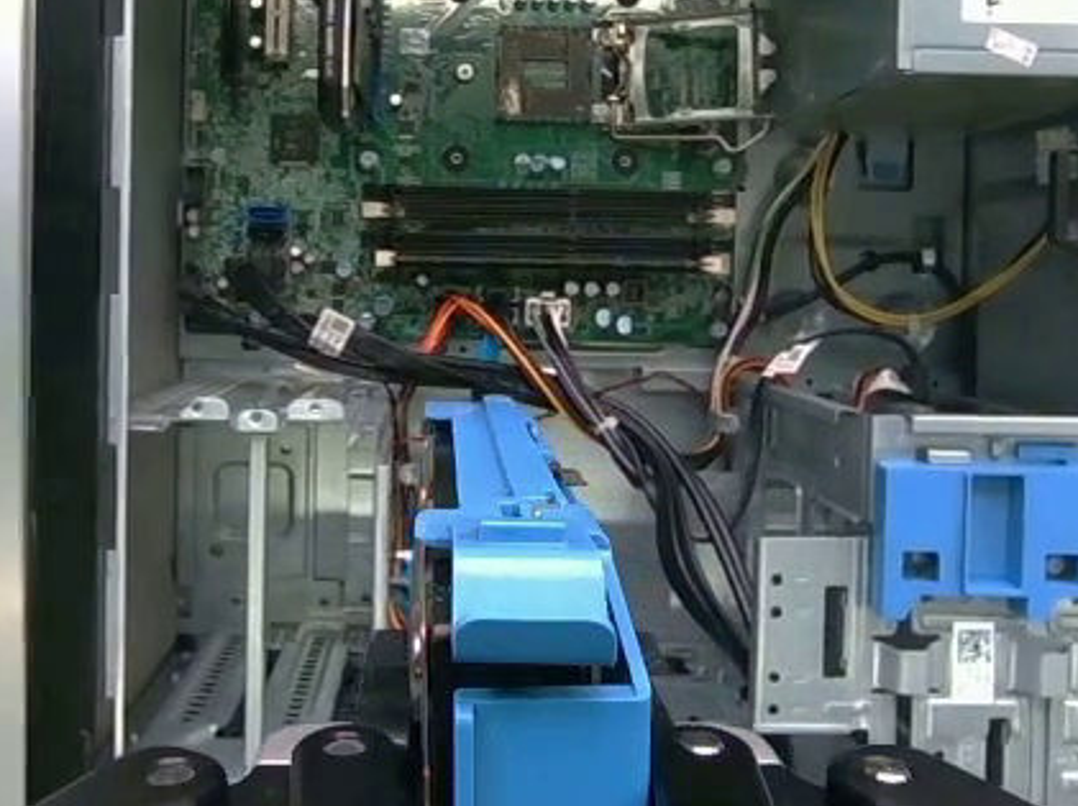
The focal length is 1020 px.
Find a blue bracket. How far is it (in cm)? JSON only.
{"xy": [1035, 530], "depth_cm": 29.6}
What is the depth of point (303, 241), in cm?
44.8
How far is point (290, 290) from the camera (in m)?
0.447
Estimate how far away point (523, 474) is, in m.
0.160
